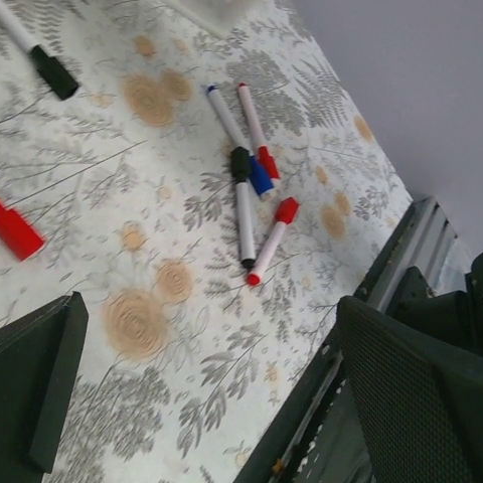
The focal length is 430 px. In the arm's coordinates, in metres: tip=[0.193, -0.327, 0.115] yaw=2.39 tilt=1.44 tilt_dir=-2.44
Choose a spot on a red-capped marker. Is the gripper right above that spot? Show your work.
Red-capped marker: at (12, 228)
Where the gripper would land: (76, 362)
Offset right in the image: about -0.048 m
Offset up in the image: about 0.055 m
Image right, in the arm's axes = (cos(yaw), sin(yaw)) = (cos(2.39), sin(2.39)) = (-0.731, 0.683)
Image up, in the arm's axes = (-sin(yaw), cos(yaw)) = (-0.683, -0.731)
Move = offset right * image right + offset up * image up = -0.048 * (-0.731, 0.683) + 0.055 * (-0.683, -0.731) = (-0.002, -0.073) m
Goal = tip + move = (0.193, -0.327) + (-0.002, -0.073) = (0.191, -0.400) m
Distance to move = sqrt((-0.002)^2 + (-0.073)^2) = 0.073 m
Lined up (within 0.02 m)? 0.073 >= 0.02, so no
